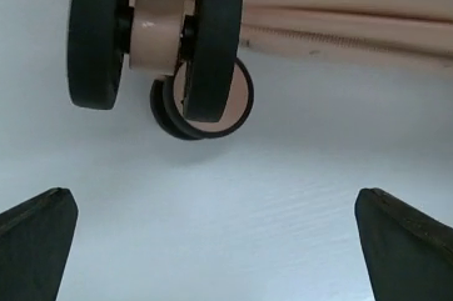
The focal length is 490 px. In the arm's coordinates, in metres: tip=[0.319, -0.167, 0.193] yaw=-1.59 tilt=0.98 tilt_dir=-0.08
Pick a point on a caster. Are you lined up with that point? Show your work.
Caster: at (160, 25)
Going straight down, the gripper lands at: (198, 192)
Error right in the picture ~ -0.017 m
Error up in the picture ~ 0.055 m
Picture right, in the arm's axes = (cos(yaw), sin(yaw)) = (cos(-1.59), sin(-1.59)) = (-0.019, -1.000)
Picture up, in the arm's axes = (-sin(yaw), cos(yaw)) = (1.000, -0.019)
Move = error right * picture right + error up * picture up = -0.017 * (-0.019, -1.000) + 0.055 * (1.000, -0.019) = (0.055, 0.016) m
Goal = tip + move = (0.319, -0.167) + (0.055, 0.016) = (0.374, -0.151) m
Length of the move = sqrt(0.055**2 + 0.016**2) = 0.057 m
Lined up (within 0.02 m)? 0.057 >= 0.02, so no
